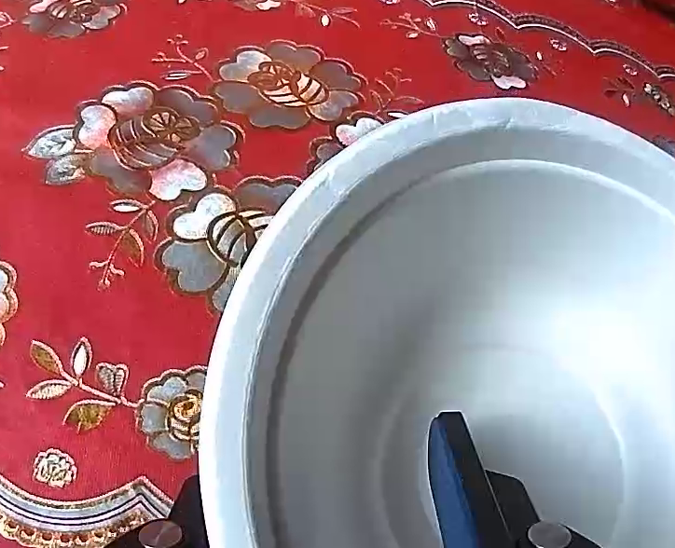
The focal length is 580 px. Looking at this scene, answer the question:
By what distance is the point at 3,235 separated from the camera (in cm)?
16.7

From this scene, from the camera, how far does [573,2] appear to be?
32.0 centimetres

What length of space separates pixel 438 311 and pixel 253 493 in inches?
2.58

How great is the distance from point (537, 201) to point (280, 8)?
0.175 metres

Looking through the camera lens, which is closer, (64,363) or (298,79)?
(64,363)

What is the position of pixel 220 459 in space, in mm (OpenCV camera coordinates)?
(-17, 27, 80)

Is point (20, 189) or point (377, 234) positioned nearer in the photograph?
point (377, 234)

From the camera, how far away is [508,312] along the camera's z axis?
0.139 metres

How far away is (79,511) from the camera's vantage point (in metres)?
0.136

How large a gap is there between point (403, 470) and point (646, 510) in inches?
2.87

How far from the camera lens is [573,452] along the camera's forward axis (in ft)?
0.454

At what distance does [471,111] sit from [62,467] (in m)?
0.139

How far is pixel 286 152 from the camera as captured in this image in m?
0.208

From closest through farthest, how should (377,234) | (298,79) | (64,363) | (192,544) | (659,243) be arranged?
(192,544) → (377,234) → (659,243) → (64,363) → (298,79)

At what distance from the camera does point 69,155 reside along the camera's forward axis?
0.187 meters

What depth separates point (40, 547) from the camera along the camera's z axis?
128 mm

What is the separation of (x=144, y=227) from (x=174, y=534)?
12.3 cm

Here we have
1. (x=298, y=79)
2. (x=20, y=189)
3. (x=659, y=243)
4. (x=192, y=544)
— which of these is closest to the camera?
(x=192, y=544)

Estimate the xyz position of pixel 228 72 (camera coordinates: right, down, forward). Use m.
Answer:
(-0.044, -0.082, 0.221)

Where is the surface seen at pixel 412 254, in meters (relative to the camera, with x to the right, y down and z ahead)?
(0.016, -0.004, 0.121)

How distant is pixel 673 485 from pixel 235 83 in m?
0.208

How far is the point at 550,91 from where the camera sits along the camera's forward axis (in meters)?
0.265
